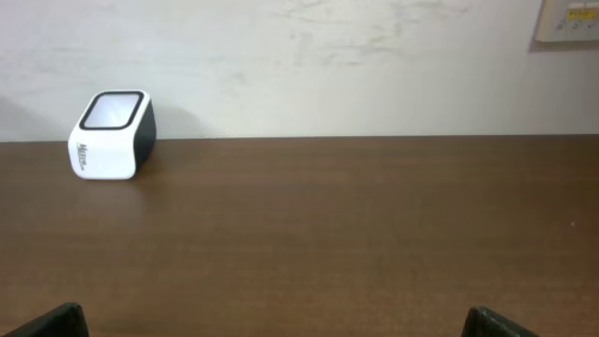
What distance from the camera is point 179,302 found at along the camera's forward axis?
316mm

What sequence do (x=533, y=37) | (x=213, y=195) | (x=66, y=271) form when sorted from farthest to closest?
(x=533, y=37), (x=213, y=195), (x=66, y=271)

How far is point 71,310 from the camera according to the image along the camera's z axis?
84mm

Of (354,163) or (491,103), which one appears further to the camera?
(491,103)

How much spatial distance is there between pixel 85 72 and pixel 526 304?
25.00 inches

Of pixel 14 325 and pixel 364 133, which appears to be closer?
pixel 14 325

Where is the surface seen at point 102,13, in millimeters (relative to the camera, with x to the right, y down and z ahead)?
(-285, -223, 545)

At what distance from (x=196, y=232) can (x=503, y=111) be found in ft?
1.659

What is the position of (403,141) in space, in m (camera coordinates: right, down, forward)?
(0.160, -0.041, 0.619)

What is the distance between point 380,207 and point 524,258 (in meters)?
0.146

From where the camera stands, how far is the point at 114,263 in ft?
1.178

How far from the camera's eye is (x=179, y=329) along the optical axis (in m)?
0.291

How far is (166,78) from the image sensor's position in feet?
1.938

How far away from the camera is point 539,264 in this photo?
0.365m

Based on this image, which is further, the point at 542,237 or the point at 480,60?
the point at 480,60

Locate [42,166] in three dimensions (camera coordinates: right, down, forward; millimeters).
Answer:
(-380, -3, 546)

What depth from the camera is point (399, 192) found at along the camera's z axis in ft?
1.569

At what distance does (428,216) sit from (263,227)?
0.181 meters

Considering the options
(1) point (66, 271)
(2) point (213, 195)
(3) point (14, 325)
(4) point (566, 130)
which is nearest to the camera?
(3) point (14, 325)

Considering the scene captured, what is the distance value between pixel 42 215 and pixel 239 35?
0.354m

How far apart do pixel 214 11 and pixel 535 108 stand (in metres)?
0.506

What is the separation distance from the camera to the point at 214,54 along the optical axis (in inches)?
22.68

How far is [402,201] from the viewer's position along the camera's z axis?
461 millimetres
